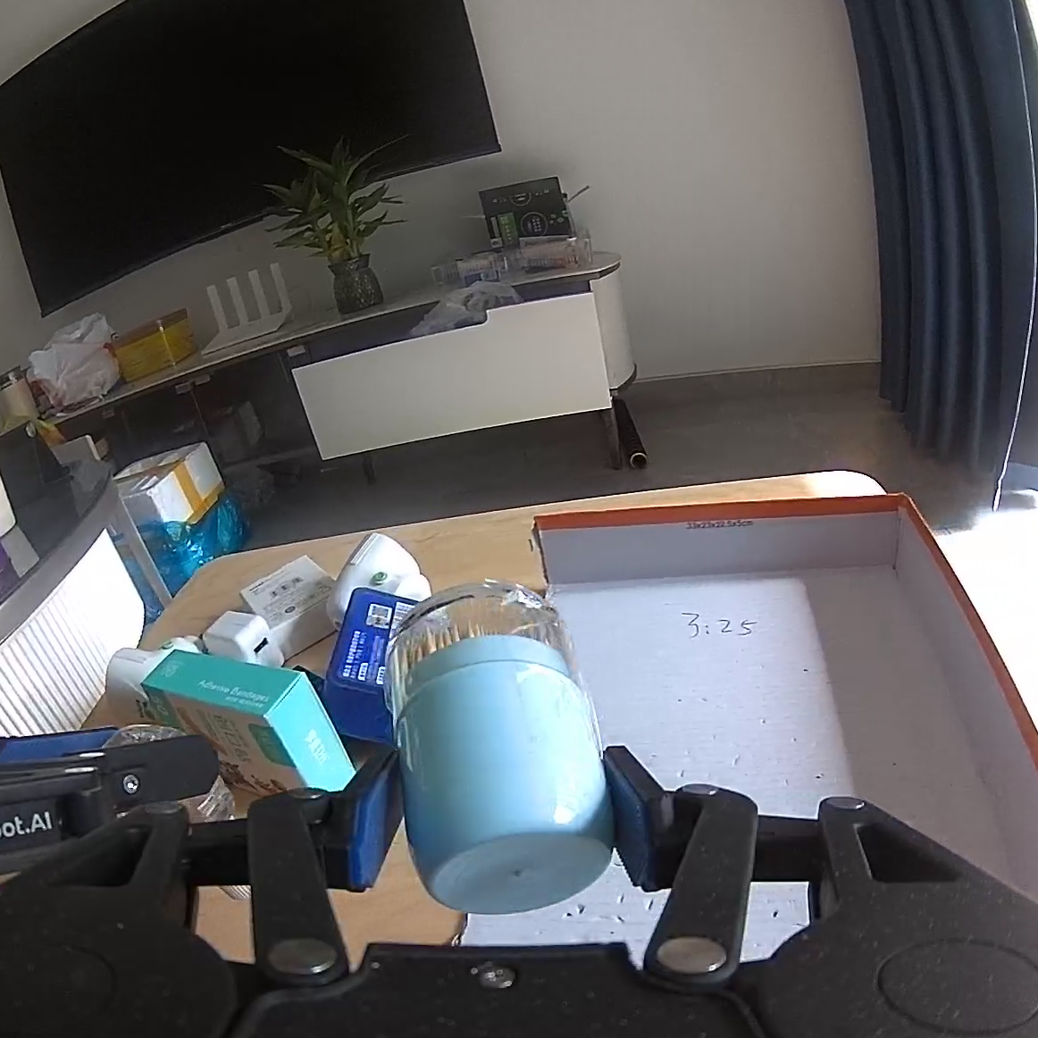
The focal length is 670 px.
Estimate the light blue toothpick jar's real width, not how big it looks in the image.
0.038 m
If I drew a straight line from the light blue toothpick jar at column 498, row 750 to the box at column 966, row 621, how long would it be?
0.254 m
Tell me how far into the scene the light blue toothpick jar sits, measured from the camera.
0.113 m
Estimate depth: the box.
0.249 m
